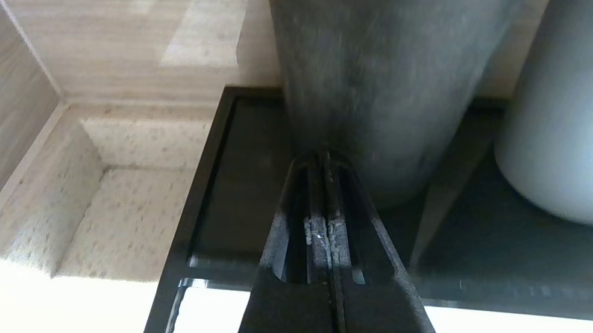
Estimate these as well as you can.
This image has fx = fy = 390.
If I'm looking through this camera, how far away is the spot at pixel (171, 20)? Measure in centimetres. About 20.4 centimetres from the camera.
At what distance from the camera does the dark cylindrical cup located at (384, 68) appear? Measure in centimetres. Roughly 10.4 centimetres from the viewpoint.
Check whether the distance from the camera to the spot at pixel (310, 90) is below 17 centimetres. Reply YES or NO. YES
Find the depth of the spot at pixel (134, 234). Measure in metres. I'd estimate 0.237 metres.
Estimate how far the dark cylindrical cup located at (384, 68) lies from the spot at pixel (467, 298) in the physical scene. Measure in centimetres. The distance is about 8.5 centimetres.
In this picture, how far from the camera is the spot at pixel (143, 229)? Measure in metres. The camera is 0.239 metres from the spot at pixel (143, 229).
